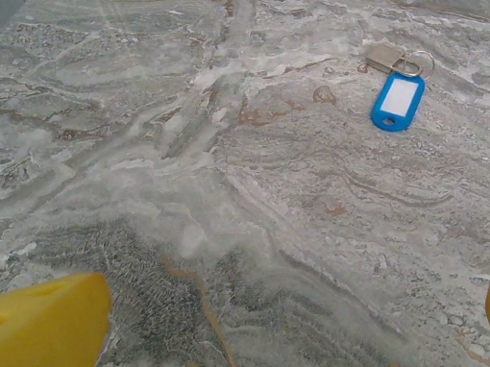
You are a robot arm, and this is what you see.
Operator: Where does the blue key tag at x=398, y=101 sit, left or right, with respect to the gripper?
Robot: right
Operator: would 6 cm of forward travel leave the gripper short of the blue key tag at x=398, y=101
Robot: yes
